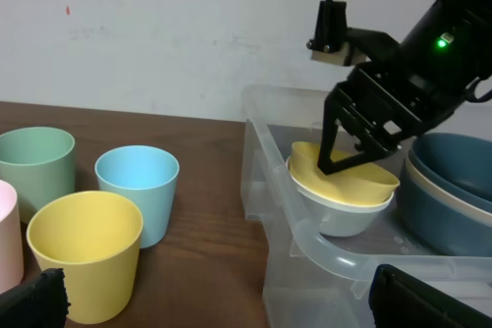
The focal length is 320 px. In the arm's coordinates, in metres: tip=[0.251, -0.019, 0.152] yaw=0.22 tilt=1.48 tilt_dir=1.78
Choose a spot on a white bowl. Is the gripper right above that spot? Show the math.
White bowl: at (348, 218)
Where the gripper would land: below the image
Offset right in the image ~ 0.150 m
Offset up in the image ~ 0.183 m
Image right, in the arm's axes = (cos(yaw), sin(yaw)) = (cos(0.22), sin(0.22)) = (0.976, 0.218)
Image up, in the arm's axes = (-sin(yaw), cos(yaw)) = (-0.218, 0.976)
Move = offset right * image right + offset up * image up = 0.150 * (0.976, 0.218) + 0.183 * (-0.218, 0.976) = (0.107, 0.211) m
New position = tip + move = (0.251, -0.019) + (0.107, 0.211) = (0.358, 0.192) m
Length of the move = sqrt(0.107**2 + 0.211**2) = 0.237 m
Lined up (within 0.02 m)? 0.237 >= 0.02, so no
